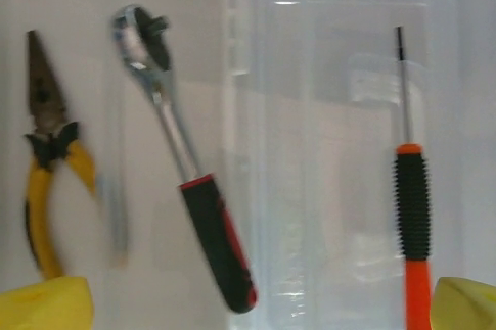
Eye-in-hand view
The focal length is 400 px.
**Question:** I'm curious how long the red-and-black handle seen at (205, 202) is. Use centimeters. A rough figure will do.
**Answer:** 6

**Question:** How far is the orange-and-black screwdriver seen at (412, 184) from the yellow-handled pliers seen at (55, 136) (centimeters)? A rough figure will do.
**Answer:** 21

